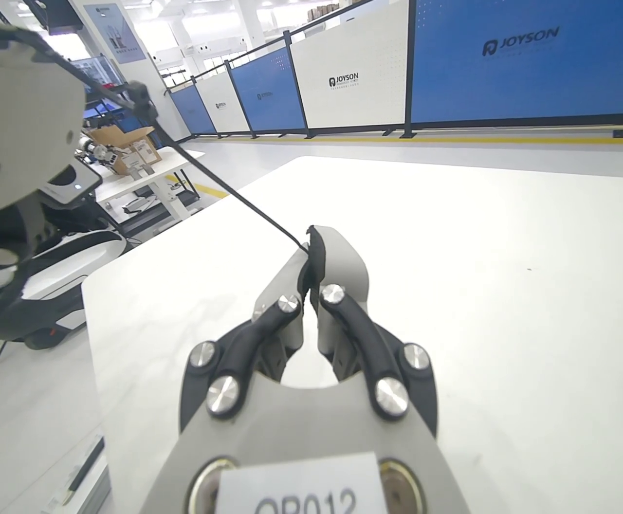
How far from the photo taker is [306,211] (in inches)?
15.86

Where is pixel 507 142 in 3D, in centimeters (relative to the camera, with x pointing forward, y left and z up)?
(163.9, -143.6, 77.3)

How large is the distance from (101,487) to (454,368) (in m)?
1.080

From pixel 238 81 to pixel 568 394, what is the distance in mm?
4115

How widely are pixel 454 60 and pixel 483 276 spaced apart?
7.434 feet

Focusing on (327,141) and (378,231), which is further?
(327,141)

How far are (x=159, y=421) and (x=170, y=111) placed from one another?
539.2 centimetres

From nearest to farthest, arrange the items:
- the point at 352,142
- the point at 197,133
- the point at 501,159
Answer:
1. the point at 501,159
2. the point at 352,142
3. the point at 197,133

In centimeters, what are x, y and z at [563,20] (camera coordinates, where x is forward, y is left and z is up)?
(127.5, -147.8, 134.4)

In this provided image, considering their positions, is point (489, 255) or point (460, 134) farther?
point (460, 134)

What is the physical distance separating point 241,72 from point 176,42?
2.259 metres

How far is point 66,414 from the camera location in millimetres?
900

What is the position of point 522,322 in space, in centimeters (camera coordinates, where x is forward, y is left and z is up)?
(18.7, -17.7, -6.5)

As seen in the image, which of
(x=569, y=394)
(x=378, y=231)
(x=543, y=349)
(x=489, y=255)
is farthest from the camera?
(x=378, y=231)

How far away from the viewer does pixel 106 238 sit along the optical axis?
1349 millimetres

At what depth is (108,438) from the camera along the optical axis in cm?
18.3

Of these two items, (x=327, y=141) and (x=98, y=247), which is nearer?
(x=98, y=247)

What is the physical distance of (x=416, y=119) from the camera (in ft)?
6.908

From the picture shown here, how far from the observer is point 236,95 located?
3288 millimetres

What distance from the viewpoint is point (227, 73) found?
3.107 meters

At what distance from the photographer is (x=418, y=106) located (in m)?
2.033

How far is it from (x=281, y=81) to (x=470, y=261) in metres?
3.299

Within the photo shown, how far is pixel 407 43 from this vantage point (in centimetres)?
180.1
